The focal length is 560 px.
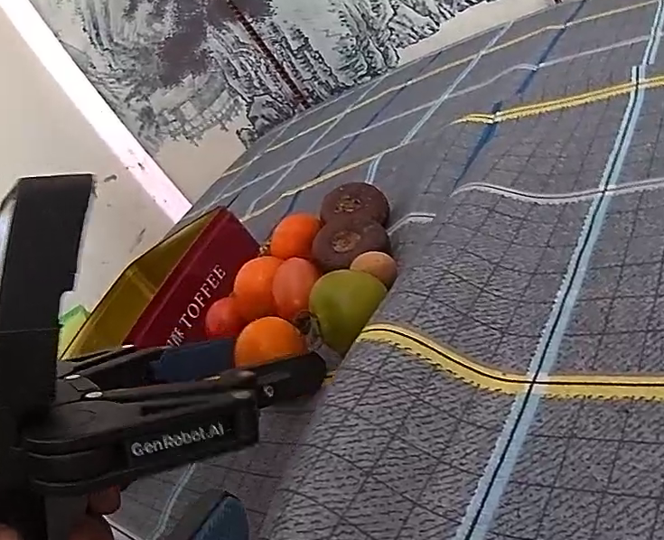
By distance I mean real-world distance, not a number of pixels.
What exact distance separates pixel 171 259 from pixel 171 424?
372 millimetres

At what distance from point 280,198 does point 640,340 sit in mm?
436

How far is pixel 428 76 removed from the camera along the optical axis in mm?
602

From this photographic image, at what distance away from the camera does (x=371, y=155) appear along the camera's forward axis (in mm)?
480

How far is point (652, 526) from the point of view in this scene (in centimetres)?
10.8

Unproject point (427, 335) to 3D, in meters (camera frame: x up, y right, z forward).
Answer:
(-0.024, 0.034, 0.197)

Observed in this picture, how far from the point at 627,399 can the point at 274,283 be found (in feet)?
0.659

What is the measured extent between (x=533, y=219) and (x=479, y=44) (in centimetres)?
43.5

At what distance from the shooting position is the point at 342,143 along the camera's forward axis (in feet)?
1.913

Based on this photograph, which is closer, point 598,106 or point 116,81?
point 598,106

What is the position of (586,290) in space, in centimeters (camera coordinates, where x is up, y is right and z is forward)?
(-0.7, 9.3, 18.8)

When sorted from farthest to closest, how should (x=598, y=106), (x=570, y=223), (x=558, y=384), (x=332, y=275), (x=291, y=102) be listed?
1. (x=291, y=102)
2. (x=598, y=106)
3. (x=332, y=275)
4. (x=570, y=223)
5. (x=558, y=384)

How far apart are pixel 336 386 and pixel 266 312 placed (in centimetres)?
13.5

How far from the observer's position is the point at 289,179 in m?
0.597

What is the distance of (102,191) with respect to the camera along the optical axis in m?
1.321

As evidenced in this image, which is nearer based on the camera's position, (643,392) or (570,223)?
(643,392)

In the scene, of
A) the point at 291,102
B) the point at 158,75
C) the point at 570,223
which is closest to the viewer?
the point at 570,223

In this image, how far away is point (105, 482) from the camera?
16.4 centimetres

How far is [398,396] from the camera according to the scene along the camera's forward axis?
0.180m

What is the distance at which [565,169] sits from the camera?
0.265m

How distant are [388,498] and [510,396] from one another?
54 millimetres

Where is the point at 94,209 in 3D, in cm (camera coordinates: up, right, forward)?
(16.1, -60.4, 130.3)

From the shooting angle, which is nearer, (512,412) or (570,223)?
(512,412)
